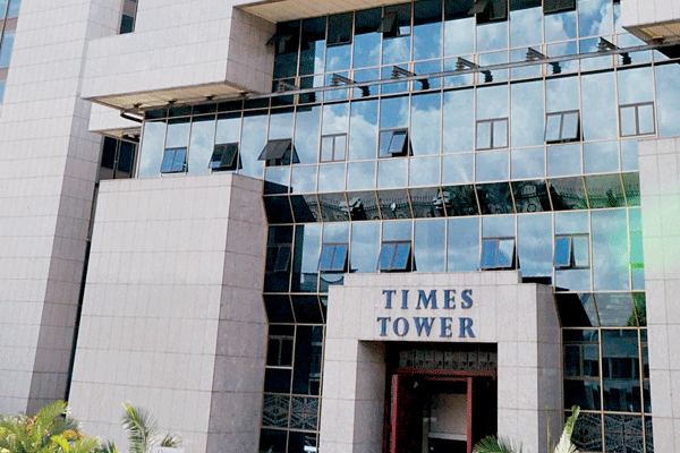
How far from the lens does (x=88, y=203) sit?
3647cm

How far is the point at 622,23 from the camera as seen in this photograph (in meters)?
21.4

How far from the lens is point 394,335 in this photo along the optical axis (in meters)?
24.0

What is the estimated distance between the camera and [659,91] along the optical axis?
73.9 ft

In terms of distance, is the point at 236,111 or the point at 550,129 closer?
the point at 550,129

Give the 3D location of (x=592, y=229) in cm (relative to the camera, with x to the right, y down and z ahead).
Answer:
(741, 8, 2311)

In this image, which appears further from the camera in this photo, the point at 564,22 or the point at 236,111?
the point at 236,111

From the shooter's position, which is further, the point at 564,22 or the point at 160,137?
the point at 160,137

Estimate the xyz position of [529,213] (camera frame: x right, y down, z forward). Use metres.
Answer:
(5.81, -0.40, 24.06)

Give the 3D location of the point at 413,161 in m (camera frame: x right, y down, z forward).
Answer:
(2.41, -2.15, 25.91)

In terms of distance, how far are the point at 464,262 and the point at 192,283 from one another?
923 cm

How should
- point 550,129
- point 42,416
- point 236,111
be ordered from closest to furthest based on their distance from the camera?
point 42,416 < point 550,129 < point 236,111

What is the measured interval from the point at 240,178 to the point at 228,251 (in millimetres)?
2711

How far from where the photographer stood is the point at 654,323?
19.6 metres

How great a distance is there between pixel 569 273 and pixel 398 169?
6.54 meters

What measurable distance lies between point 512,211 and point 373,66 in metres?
7.39

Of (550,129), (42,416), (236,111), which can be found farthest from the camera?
(236,111)

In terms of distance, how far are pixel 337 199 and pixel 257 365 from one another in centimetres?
638

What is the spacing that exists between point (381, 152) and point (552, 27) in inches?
264

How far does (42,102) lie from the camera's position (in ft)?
121

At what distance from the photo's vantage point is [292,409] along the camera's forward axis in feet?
88.1

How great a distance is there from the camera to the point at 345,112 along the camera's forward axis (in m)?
27.6

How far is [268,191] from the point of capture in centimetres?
2819
